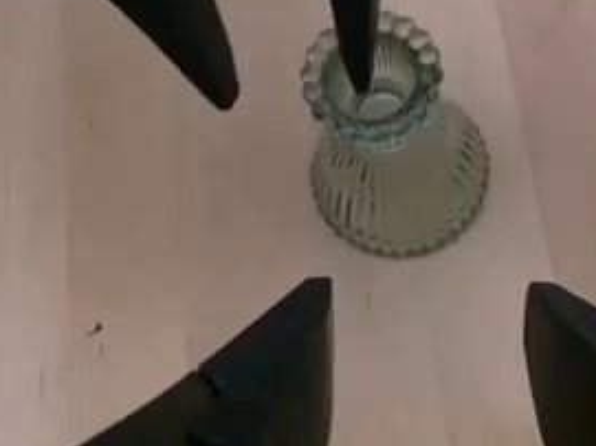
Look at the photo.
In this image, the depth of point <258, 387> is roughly 72 mm.
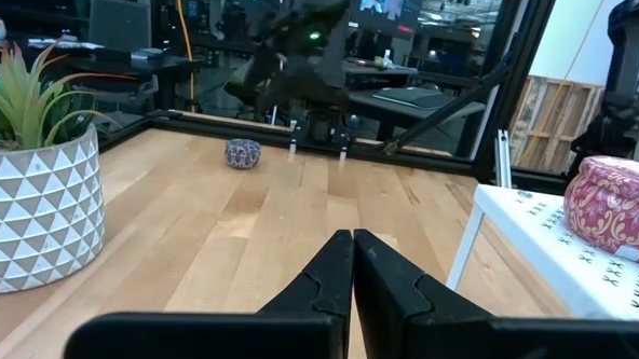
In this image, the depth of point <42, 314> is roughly 277 mm.
